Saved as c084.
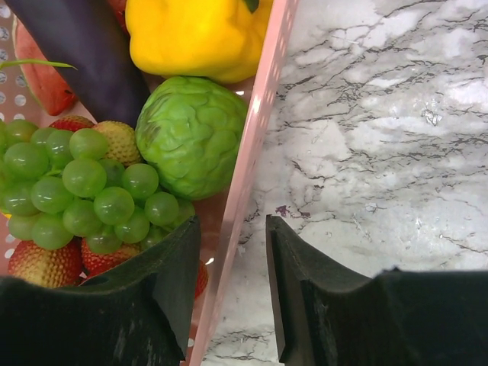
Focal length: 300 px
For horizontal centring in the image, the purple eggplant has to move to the right.
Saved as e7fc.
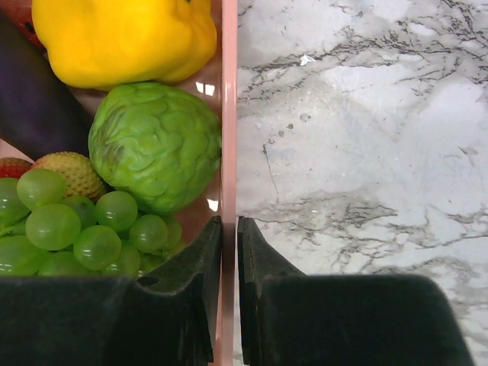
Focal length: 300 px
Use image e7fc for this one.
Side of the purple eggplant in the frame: left.
